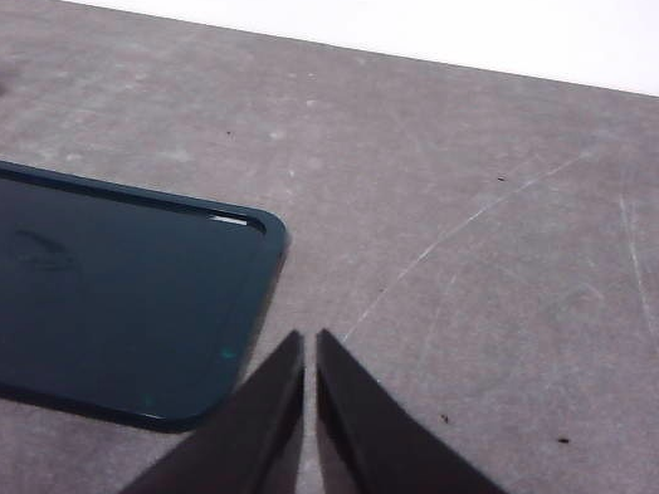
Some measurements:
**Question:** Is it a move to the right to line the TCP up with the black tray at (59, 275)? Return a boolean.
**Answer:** False

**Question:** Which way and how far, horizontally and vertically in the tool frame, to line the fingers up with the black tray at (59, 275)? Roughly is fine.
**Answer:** Left: 13 cm; down: 7 cm.

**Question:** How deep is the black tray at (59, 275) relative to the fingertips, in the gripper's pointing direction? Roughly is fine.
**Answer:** Approximately 16 cm.

